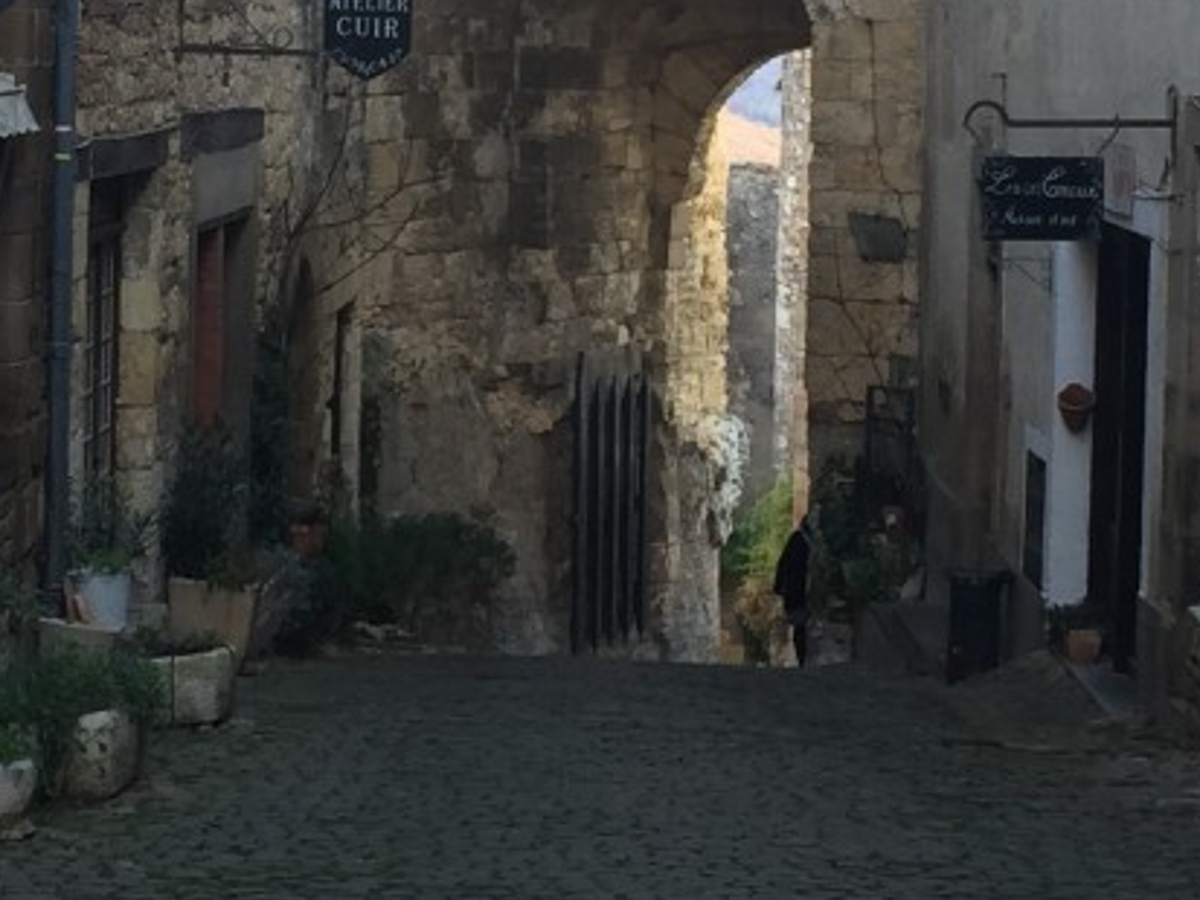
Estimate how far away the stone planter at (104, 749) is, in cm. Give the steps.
Edges: (99, 709), (99, 803)
Actual size ≈ 27.9 cm
Apparent size = 803 - 709 = 94 px
Focal length ≈ 3010 px
Distance from the camera = focal length * actual size / apparent size = 3010 * 27.9 / 94 = 893.4 cm
